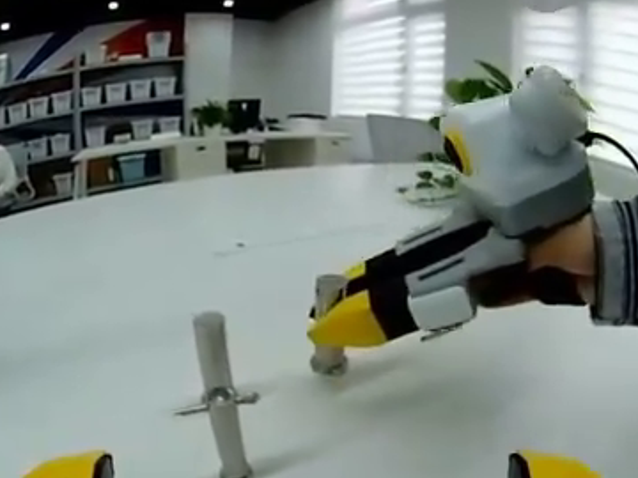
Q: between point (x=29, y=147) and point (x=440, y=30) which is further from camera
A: point (x=29, y=147)
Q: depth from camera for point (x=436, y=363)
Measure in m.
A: 0.27 metres
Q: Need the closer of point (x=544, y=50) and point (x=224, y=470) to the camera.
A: point (x=224, y=470)
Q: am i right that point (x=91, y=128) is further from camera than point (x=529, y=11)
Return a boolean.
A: true
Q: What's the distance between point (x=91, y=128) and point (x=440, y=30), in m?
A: 4.04 metres
